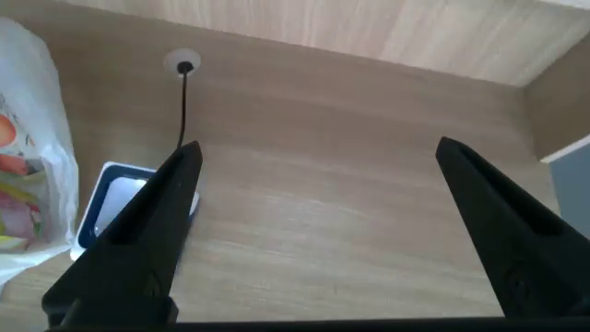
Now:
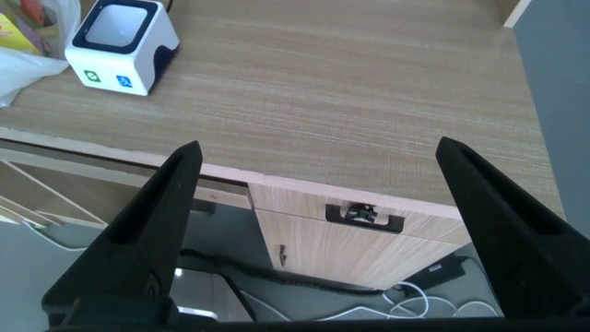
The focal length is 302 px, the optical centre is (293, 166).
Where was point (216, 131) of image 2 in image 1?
hidden
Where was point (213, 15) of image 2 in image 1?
[235, 141]
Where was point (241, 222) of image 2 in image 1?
hidden
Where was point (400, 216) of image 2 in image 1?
out of view
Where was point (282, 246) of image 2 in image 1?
out of view
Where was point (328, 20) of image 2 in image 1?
[364, 152]
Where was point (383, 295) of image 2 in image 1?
out of view
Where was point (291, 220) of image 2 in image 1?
out of view
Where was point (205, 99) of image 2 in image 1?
[237, 281]
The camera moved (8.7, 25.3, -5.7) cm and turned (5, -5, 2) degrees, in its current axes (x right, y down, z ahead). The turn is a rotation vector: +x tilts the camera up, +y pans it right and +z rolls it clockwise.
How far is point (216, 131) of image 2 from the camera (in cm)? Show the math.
Same point in image 1: hidden, so can't triangulate
Depth by eye: about 37.1 cm
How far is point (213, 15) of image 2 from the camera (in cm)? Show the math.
Same point in image 1: (235, 141)
Lens distortion: small
Without the rotation = (235, 141) rotated by (-5, 5, -2) degrees = (262, 169)
Parallax in y = 169 - 15 = 154 px
Pixels from centre = 169 - 166 = 3 px
Depth = (focal length * move down - pixels from centre * move ahead) / parallax = (302 * 25.3 - 3 * (-5.7)) / 154 = (7640.6 - (-17.1)) / 154 = 7657.7 / 154 = 49.7 cm
